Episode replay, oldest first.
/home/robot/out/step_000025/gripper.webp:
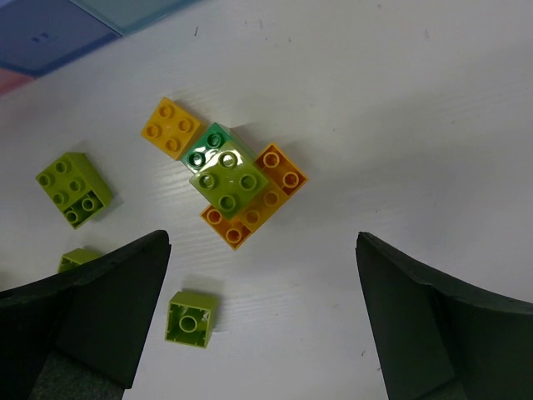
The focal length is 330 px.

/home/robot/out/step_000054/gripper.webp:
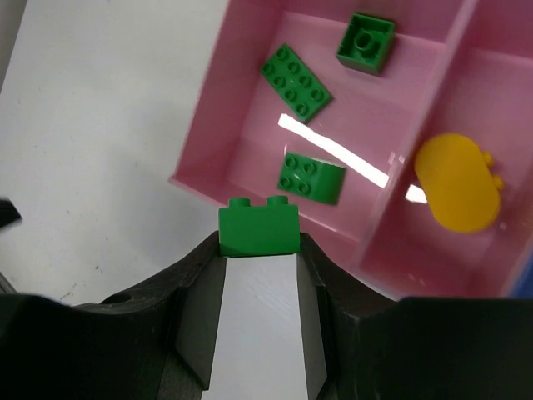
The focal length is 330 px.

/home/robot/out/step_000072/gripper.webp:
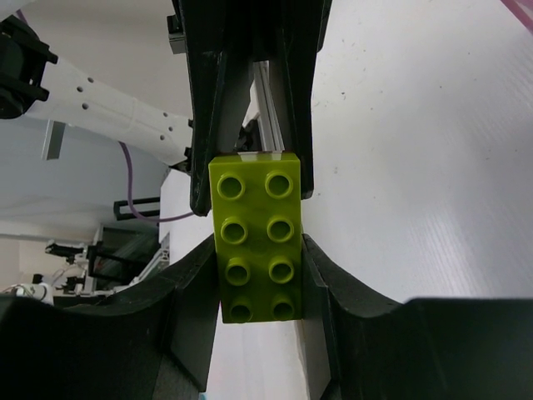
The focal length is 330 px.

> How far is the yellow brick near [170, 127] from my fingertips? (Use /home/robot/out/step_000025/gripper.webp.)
11.8 centimeters
